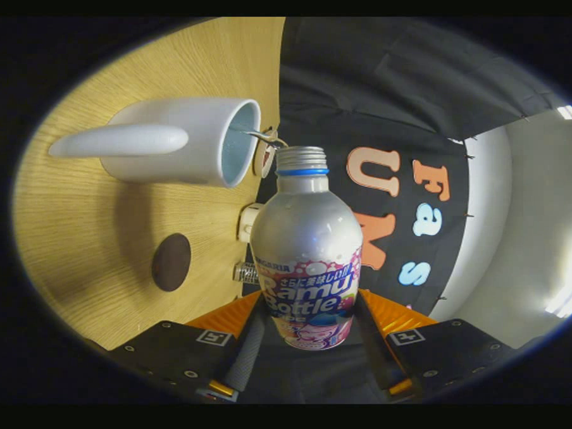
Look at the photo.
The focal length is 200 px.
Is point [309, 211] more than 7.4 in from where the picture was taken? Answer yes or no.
No.
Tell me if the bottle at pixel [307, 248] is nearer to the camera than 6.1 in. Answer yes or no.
Yes.
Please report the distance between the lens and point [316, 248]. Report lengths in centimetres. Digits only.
9.0
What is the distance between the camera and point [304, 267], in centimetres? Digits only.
9.3
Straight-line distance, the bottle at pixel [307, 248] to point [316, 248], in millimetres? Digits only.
4
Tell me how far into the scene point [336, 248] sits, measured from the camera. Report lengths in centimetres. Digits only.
9.2
